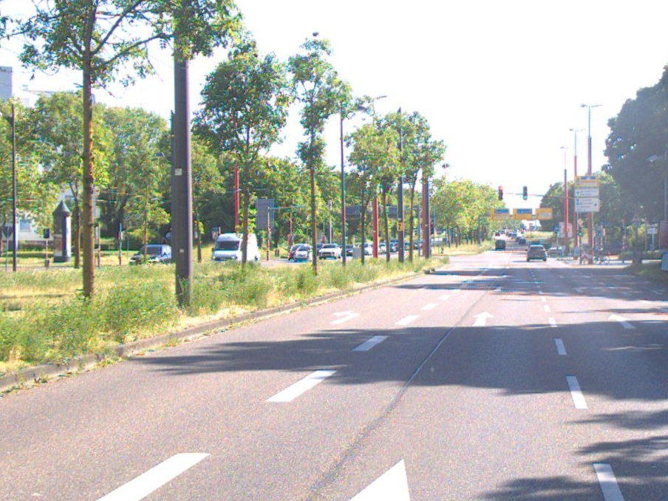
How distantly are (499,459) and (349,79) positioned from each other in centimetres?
2912

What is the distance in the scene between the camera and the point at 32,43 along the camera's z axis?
1918 centimetres

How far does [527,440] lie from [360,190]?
39686mm

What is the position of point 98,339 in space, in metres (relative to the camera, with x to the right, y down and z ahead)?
(-3.02, 1.09, 15.82)

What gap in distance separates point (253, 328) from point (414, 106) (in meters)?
48.0

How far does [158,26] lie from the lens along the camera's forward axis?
1897 cm

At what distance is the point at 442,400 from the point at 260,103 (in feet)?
58.4

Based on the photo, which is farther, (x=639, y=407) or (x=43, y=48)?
(x=43, y=48)

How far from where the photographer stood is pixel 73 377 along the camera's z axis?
1362 centimetres

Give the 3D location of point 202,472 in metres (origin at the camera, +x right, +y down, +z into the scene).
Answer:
(-0.88, 1.42, 8.15)

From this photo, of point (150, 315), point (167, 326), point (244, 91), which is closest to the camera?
point (150, 315)

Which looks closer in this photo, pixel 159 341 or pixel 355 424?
pixel 355 424

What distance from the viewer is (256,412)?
35.6ft

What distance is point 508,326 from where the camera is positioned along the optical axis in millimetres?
22048

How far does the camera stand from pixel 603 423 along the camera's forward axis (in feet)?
33.6

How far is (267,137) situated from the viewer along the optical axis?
28351 millimetres

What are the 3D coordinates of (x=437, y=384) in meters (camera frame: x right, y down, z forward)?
(1.13, 1.40, 12.99)

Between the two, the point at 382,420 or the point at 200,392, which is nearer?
the point at 382,420

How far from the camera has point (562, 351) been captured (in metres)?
16.9

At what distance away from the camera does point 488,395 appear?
12.1 m

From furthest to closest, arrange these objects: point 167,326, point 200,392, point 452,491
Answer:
point 167,326 > point 200,392 > point 452,491

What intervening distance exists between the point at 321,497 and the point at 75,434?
3.24 meters

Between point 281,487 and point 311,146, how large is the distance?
30853mm
